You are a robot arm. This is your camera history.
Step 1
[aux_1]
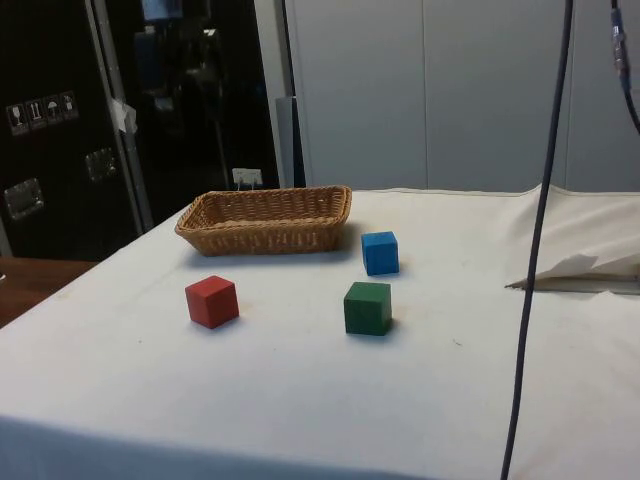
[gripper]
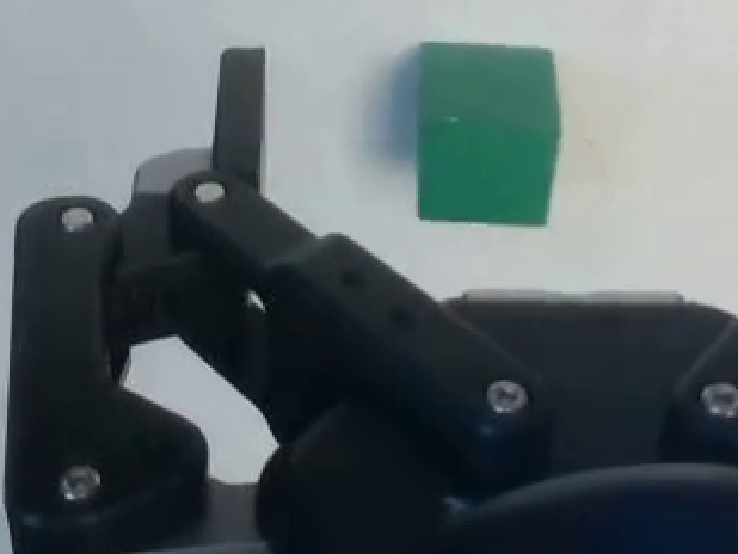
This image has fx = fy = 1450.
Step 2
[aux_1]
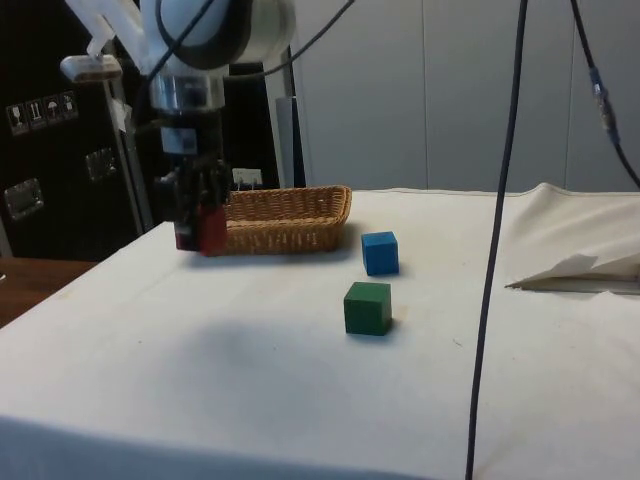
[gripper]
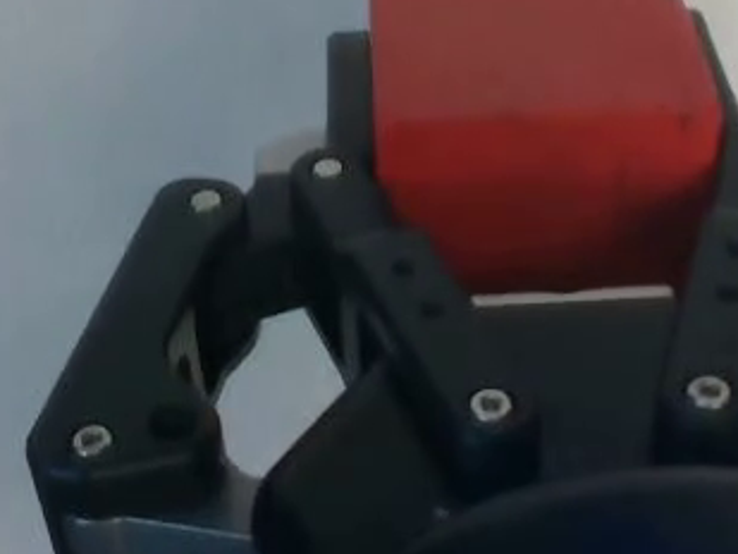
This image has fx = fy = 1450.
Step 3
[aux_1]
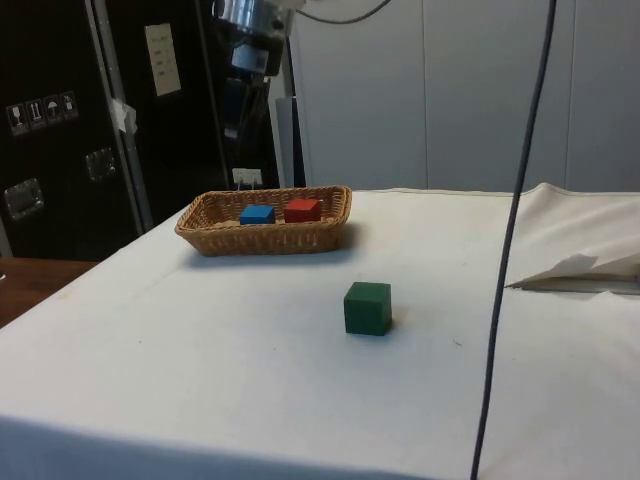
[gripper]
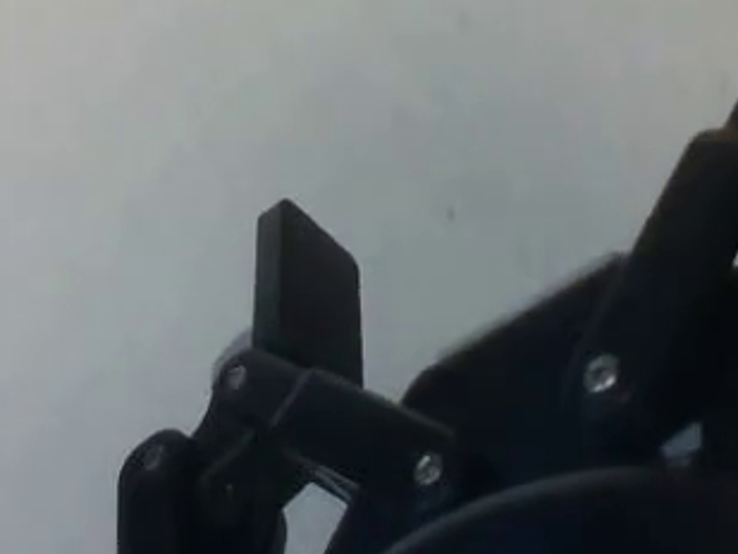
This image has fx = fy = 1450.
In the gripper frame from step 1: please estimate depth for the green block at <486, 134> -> The camera is 524 mm from the green block at <486, 134>.
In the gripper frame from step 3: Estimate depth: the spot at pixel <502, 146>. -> About 474 mm from the camera.
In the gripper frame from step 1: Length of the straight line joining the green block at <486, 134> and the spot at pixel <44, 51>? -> Around 180 mm, point to point.
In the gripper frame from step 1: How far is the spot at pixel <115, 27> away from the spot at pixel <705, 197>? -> I'd say 249 mm.
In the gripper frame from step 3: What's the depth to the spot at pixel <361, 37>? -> The camera is 466 mm from the spot at pixel <361, 37>.
